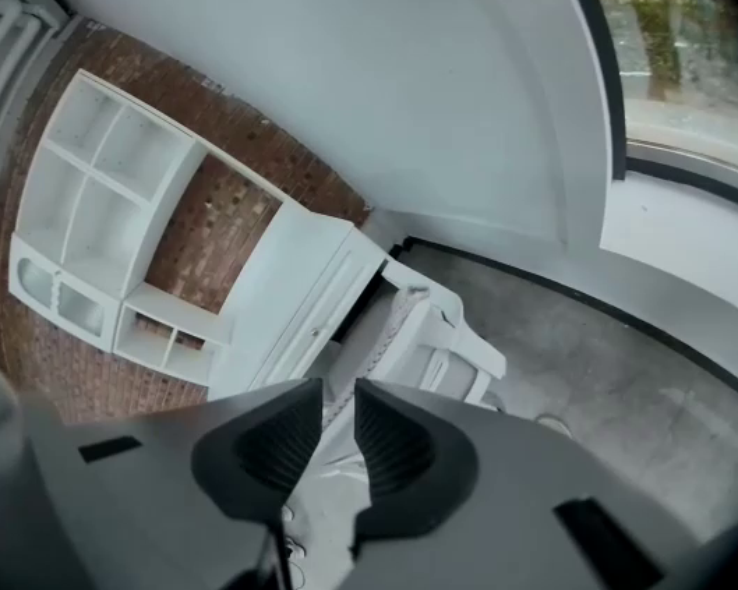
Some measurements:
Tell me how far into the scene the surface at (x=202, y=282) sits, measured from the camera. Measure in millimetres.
904
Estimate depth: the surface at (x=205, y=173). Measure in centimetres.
71.4
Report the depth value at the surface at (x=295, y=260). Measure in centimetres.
65.9
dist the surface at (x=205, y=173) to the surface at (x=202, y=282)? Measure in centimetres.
55.4
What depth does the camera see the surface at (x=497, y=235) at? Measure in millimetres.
700
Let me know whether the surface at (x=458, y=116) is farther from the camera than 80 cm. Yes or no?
No
